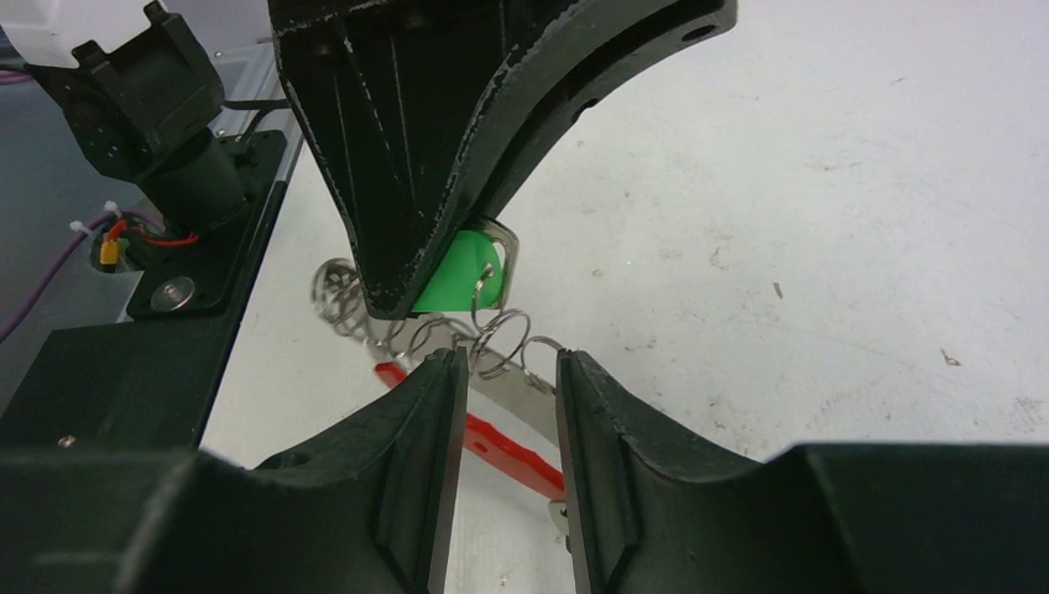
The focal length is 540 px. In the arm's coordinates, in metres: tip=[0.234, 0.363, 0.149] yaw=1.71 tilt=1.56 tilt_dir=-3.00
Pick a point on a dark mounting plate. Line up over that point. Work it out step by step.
Dark mounting plate: pixel (113, 373)
Spot straight below the gripper: (542, 519)
Offset right in the image ≈ -0.272 m
Offset up in the image ≈ 0.097 m
Image right, in the arm's axes = (cos(yaw), sin(yaw)) = (cos(1.71), sin(1.71)) = (-0.139, 0.990)
Image up, in the arm's axes = (-sin(yaw), cos(yaw)) = (-0.990, -0.139)
Move = offset right × image right + offset up × image up = -0.272 × (-0.139, 0.990) + 0.097 × (-0.990, -0.139) = (-0.058, -0.283) m
Target = tip + move = (0.234, 0.363) + (-0.058, -0.283) = (0.176, 0.080) m
Length of the move = √((-0.058)² + (-0.283)²) = 0.289 m
Lined up already (within 0.02 m)? 0.289 ≥ 0.02, so no
